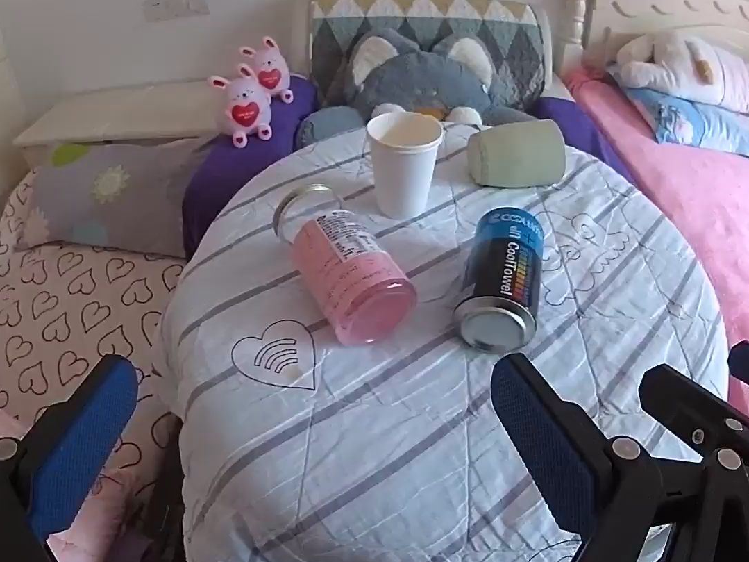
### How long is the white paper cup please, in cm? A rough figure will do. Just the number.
11

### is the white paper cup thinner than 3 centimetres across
No

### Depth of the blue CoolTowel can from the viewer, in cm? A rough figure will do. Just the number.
27

